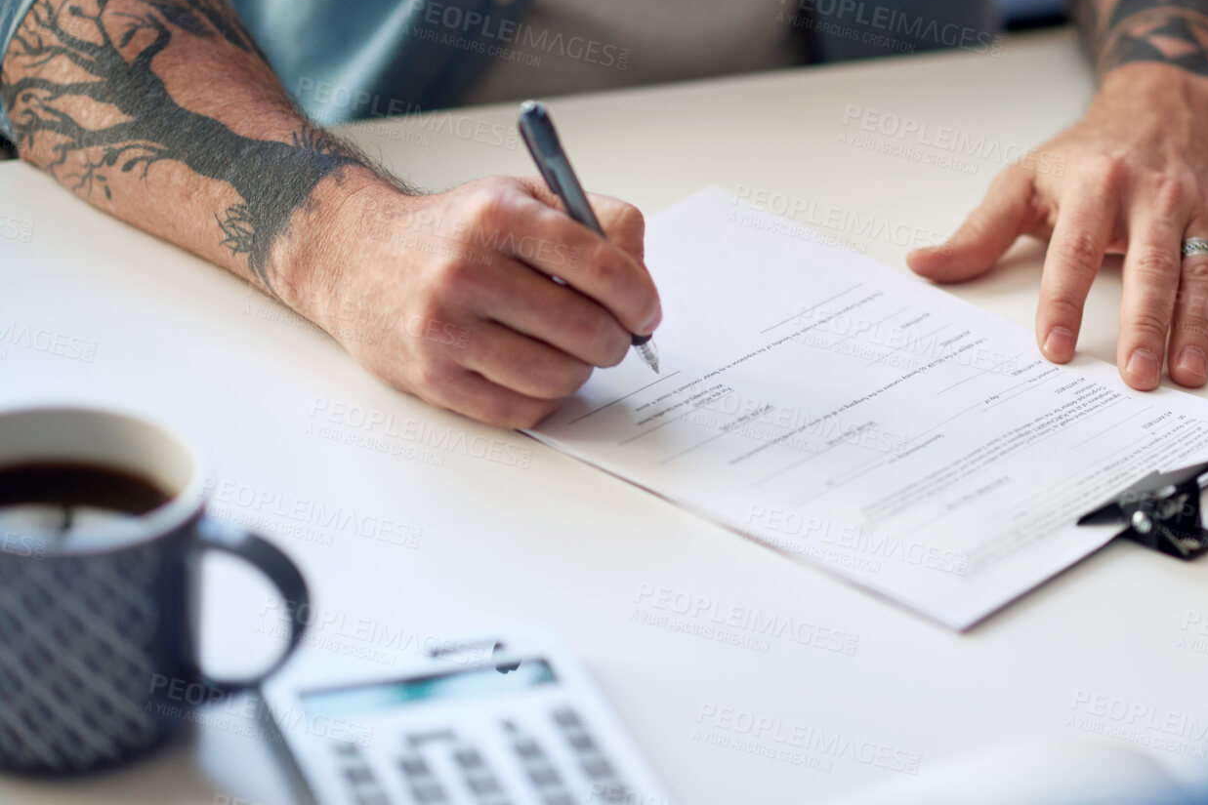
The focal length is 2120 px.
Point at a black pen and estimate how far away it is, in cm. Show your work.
Position in the image: (565, 189)
Edge pixels: (526, 102), (658, 368)
Span in the image = sqrt((658 - 526)**2 + (368 - 102)**2) = 297 px
Physical span ~ 10.2 cm
Distance = focal length * physical span / span in the image = 2120 * 10.2 / 297 = 72.8 cm
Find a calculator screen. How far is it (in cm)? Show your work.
Position in the image: (427, 688)
Edge pixels: (304, 704), (556, 674)
Span in the image = sqrt((556 - 304)**2 + (704 - 674)**2) = 254 px
Physical span ~ 7.4 cm
Distance = focal length * physical span / span in the image = 2120 * 7.4 / 254 = 61.8 cm
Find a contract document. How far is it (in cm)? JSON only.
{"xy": [872, 415], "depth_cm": 75.0}
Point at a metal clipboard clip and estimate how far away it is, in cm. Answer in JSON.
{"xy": [1163, 512], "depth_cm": 70.2}
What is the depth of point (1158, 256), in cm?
84.8
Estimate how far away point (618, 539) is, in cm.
69.2
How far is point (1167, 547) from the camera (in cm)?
69.9
